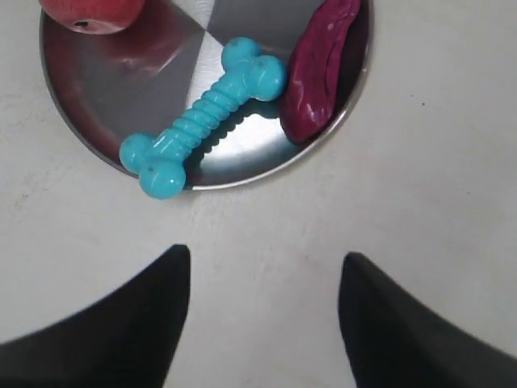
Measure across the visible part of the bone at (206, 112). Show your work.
Physical size ~ 12.4 cm
Opposite edges: (139, 178), (265, 55)
Size in the image = sqrt((265 - 139)**2 + (178 - 55)**2) = 176 px
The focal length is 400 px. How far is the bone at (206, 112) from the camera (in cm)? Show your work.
Distance = focal length * physical size / size in the image = 400 * 12.4 / 176 = 28.2 cm
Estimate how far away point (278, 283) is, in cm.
29.9
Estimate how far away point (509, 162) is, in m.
0.297
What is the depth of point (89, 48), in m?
0.323
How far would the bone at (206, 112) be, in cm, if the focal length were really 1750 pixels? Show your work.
Distance = focal length * physical size / size in the image = 1750 * 12.4 / 176 = 123.3 cm
